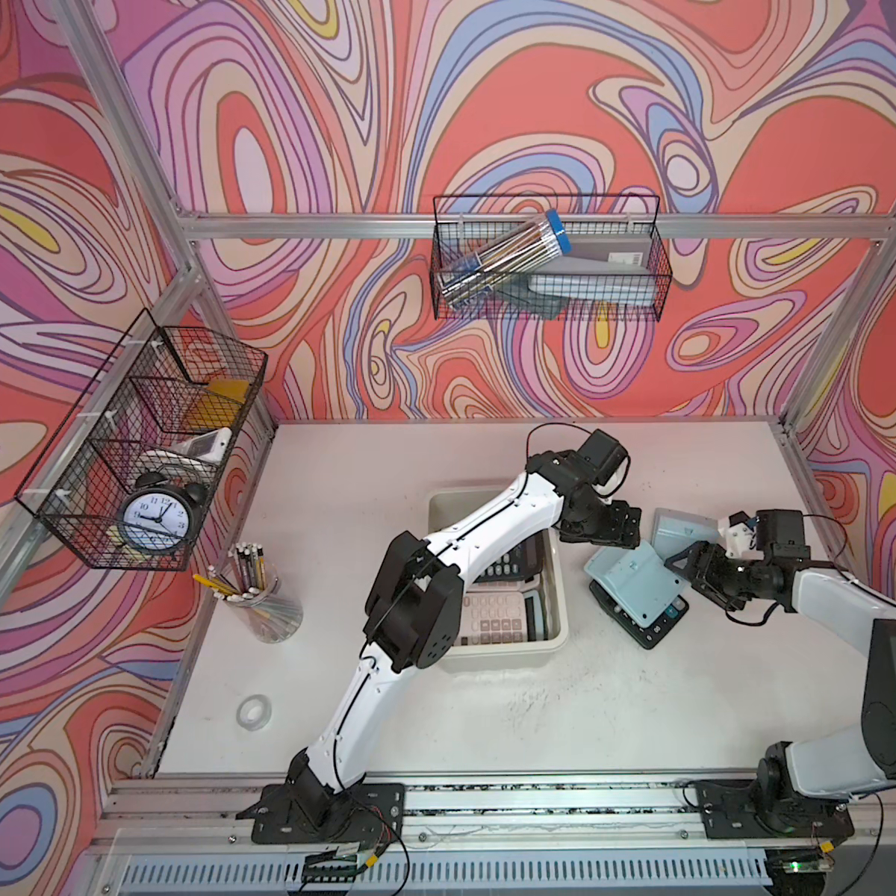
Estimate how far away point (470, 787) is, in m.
0.78
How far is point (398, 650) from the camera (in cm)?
58.2
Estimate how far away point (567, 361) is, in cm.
115.3
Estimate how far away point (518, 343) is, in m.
1.12
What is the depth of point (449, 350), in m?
1.13
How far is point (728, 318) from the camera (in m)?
1.08
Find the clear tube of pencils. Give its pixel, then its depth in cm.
(543, 237), 79.2 cm
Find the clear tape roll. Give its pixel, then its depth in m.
(254, 711), 0.836 m
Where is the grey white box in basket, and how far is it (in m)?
(612, 268), 0.900 m
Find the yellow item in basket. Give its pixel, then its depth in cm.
(219, 405), 79.3 cm
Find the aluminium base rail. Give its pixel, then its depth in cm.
(659, 831), 74.0 cm
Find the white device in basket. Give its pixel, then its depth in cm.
(208, 445), 74.3 cm
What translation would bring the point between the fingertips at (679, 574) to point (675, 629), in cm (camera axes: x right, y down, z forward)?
-0.9, 9.0, -0.7
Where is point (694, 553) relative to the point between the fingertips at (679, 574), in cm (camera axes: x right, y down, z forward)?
-0.1, -4.7, -7.8
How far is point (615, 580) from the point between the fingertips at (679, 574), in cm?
11.5
